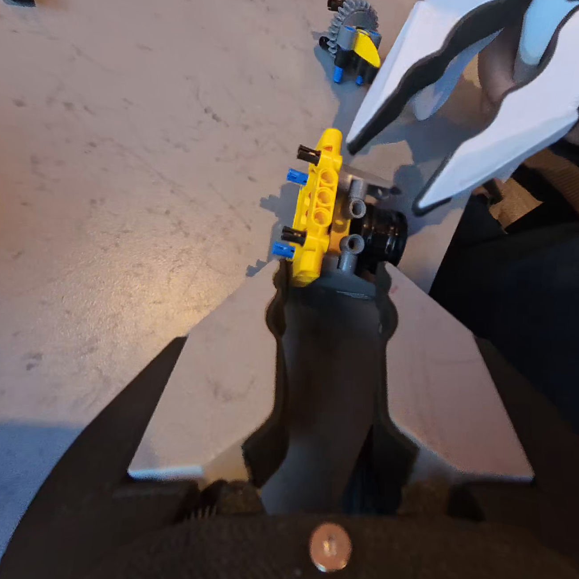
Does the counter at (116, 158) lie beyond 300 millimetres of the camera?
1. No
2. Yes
1. No
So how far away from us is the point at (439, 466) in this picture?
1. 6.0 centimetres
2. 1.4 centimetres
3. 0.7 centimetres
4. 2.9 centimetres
1. 6.0 centimetres
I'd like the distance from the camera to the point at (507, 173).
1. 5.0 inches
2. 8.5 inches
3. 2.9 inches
2. 8.5 inches
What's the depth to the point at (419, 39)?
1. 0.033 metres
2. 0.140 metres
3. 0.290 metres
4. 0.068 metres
2. 0.140 metres
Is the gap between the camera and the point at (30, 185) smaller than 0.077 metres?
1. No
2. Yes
1. No
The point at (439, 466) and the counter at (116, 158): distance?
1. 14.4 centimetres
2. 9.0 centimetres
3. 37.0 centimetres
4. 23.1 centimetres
1. 14.4 centimetres
